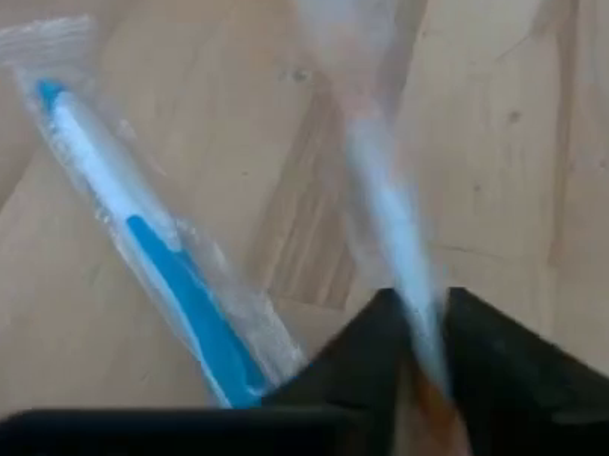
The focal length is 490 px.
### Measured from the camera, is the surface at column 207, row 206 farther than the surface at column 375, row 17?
no

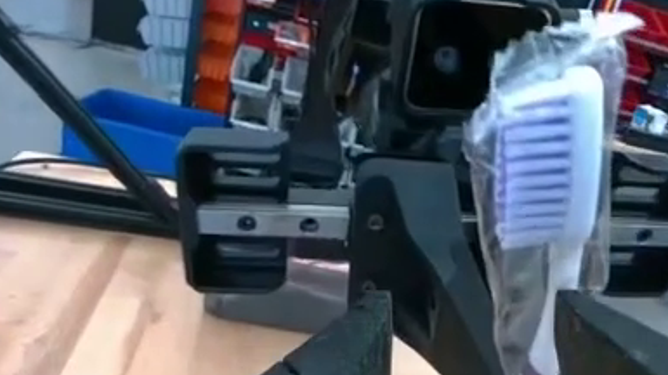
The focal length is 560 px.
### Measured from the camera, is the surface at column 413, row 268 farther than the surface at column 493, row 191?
yes

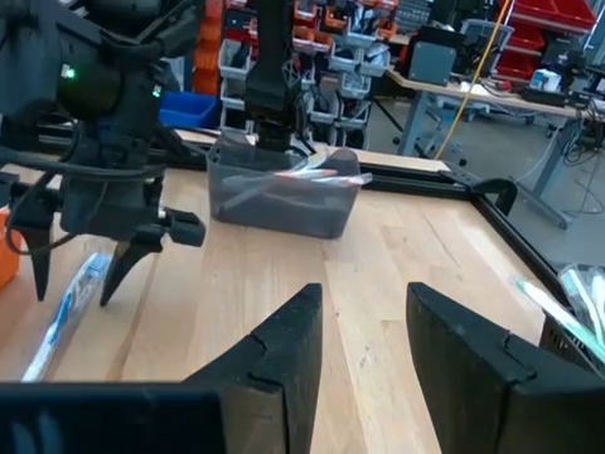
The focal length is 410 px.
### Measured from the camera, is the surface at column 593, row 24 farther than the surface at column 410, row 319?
yes

